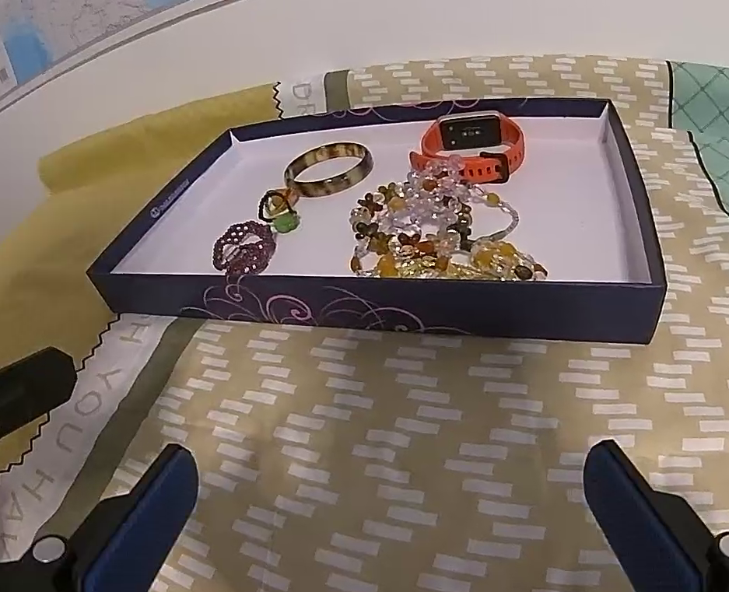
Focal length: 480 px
Which sits further from the lens, the point at x=574, y=408 or the point at x=113, y=306? The point at x=113, y=306 is more distant.
Check whether the distance from the camera to the point at x=678, y=467 exceeds 0.05 metres. Yes.
Looking at this photo, what's the depth of the point at x=257, y=281 (meters)? 0.207 metres.
